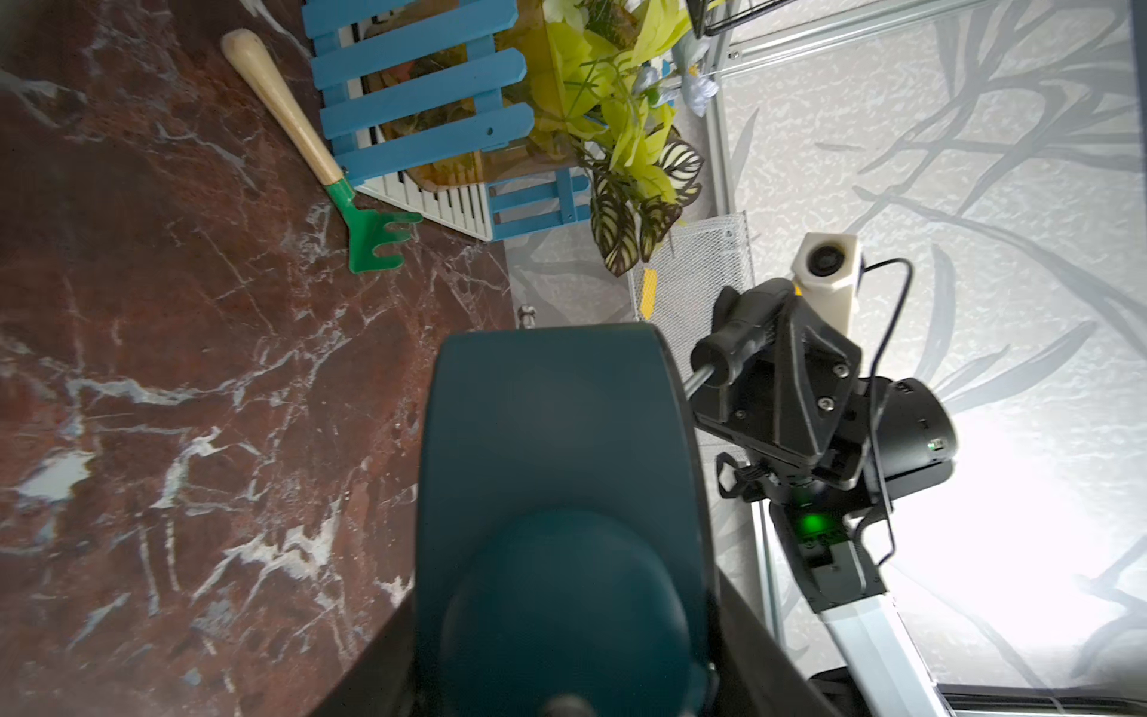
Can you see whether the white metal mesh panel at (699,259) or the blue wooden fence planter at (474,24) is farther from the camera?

The white metal mesh panel.

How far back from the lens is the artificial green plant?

0.346 m.

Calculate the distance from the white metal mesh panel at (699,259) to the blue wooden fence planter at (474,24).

0.480 m.

